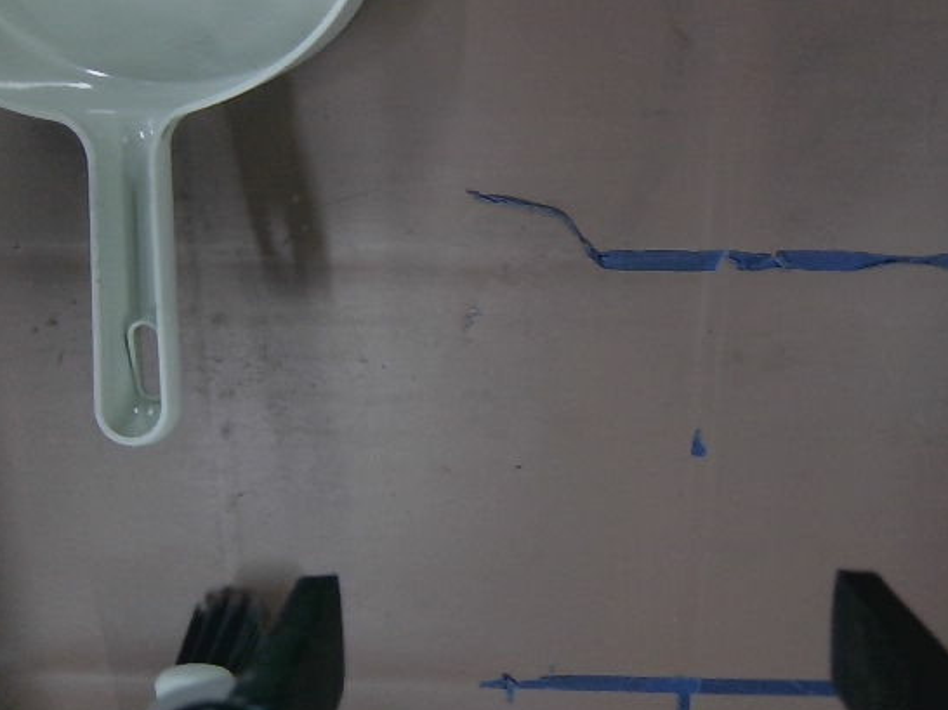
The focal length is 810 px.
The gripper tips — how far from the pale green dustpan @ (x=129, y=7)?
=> Approx. 34 cm
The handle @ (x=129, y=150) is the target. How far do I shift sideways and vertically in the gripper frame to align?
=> Left by 17 cm; up by 10 cm
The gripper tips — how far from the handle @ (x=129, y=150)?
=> Approx. 26 cm
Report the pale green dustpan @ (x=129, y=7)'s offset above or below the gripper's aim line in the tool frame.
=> Up by 17 cm
